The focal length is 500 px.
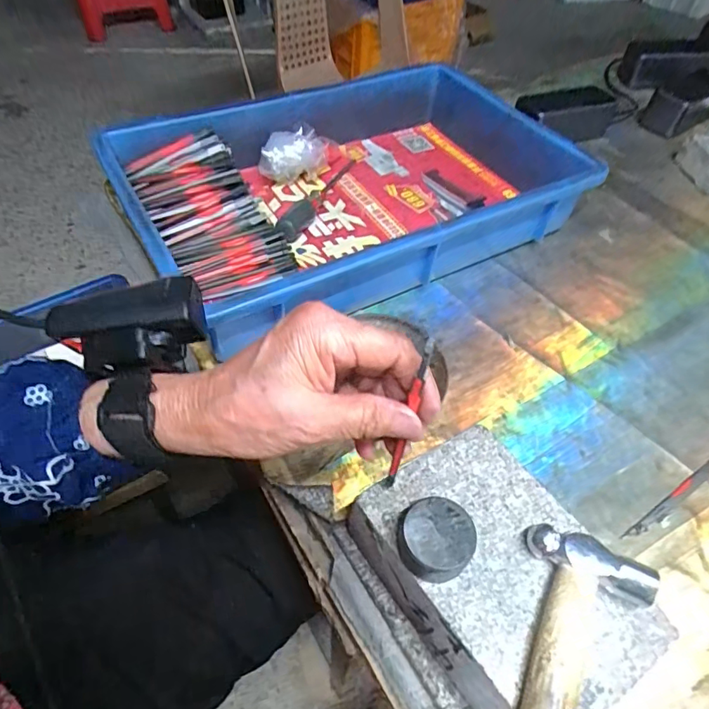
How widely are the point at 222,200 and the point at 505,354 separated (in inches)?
11.96

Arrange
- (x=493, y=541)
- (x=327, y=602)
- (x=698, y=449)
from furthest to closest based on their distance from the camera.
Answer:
(x=698, y=449)
(x=327, y=602)
(x=493, y=541)

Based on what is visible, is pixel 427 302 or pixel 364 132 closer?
pixel 427 302

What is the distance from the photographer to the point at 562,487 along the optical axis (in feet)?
1.178

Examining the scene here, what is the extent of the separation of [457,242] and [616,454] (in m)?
0.216

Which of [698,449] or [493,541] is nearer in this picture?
[493,541]

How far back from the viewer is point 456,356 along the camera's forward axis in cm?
43.5

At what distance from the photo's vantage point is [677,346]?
449mm

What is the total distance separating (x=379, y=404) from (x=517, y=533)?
4.51 inches

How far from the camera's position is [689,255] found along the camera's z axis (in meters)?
0.527

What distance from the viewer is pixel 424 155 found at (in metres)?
0.625

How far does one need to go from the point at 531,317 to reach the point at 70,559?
1.385 ft

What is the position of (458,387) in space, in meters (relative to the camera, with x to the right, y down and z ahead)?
(0.086, 0.027, 0.411)

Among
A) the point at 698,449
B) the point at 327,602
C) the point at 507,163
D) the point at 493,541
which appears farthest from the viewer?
the point at 507,163

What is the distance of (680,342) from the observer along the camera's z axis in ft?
1.487

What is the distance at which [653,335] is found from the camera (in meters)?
0.455

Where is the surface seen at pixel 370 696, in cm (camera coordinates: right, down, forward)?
(2.2, 49.3, 71.8)

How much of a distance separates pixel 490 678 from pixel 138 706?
22.3 cm

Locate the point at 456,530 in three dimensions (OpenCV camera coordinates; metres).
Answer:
(0.052, 0.089, 0.253)

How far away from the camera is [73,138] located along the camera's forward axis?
1.384m

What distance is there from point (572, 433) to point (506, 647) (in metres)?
0.193

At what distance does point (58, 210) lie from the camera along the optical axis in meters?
1.280
